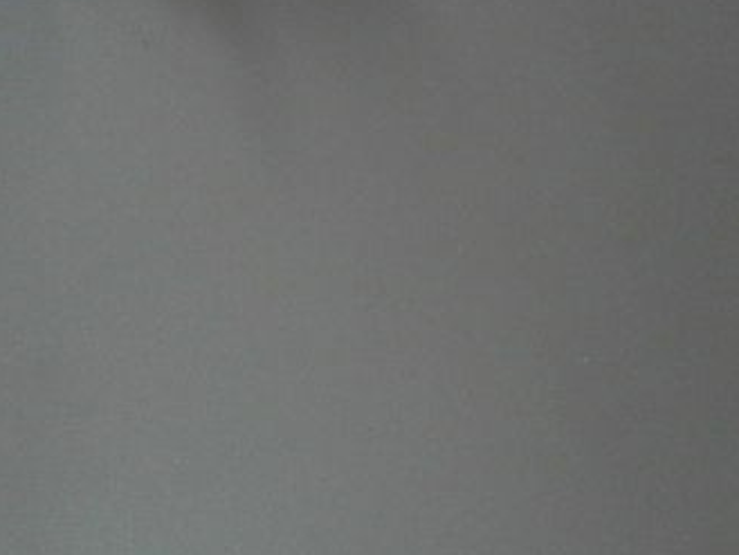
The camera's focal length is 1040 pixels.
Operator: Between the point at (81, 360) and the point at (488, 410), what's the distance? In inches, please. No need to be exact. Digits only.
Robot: 7
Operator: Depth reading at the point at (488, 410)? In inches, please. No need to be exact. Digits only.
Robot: 18
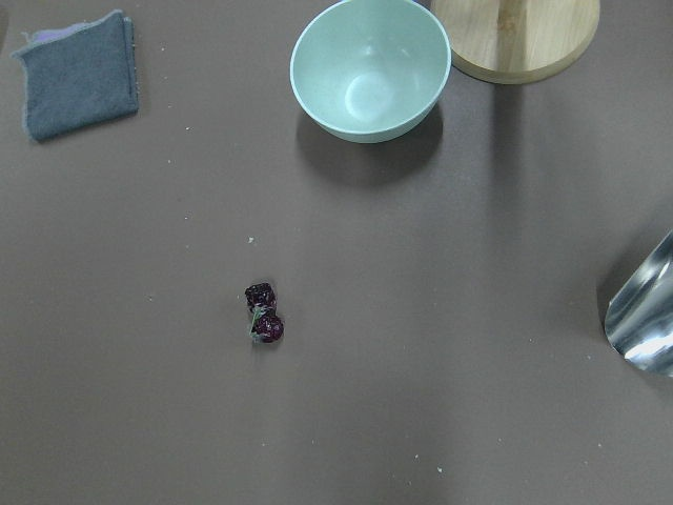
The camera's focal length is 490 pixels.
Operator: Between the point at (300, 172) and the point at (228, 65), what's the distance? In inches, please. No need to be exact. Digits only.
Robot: 6
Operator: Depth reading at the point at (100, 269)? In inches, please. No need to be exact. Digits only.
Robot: 18
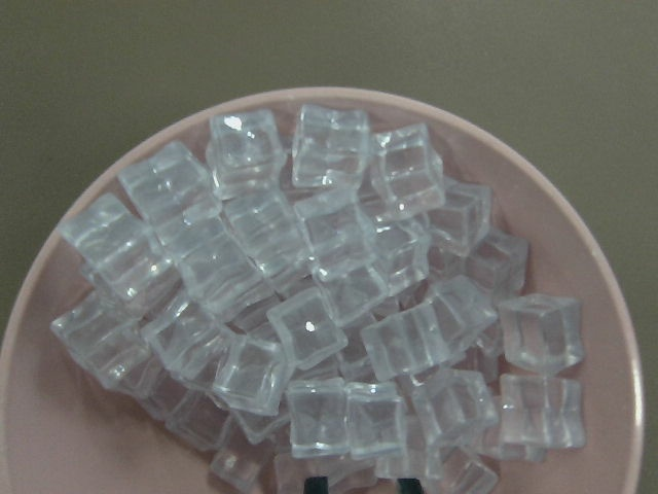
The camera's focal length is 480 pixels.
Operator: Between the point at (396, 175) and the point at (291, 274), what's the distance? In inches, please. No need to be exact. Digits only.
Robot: 2
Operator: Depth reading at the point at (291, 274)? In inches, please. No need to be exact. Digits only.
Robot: 7
